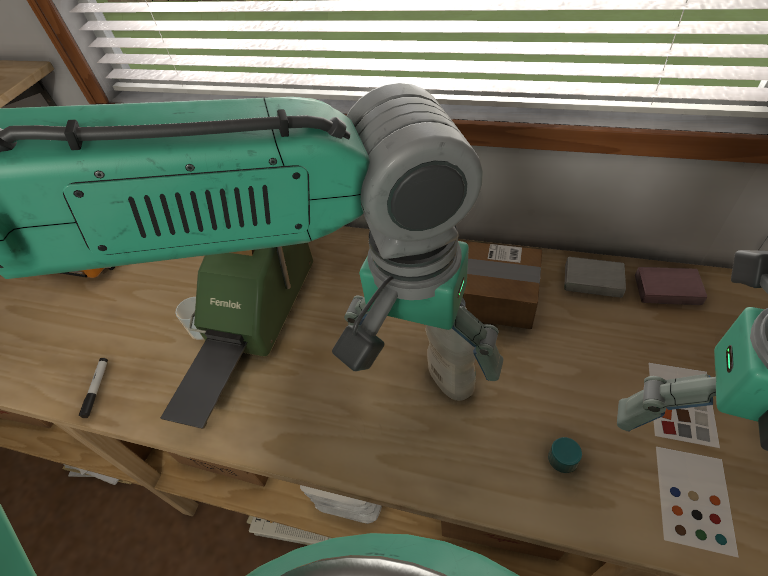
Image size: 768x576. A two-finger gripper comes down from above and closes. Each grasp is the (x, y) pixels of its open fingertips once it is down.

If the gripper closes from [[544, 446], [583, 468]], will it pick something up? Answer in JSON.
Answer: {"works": true}

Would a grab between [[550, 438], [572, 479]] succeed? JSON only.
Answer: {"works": true}

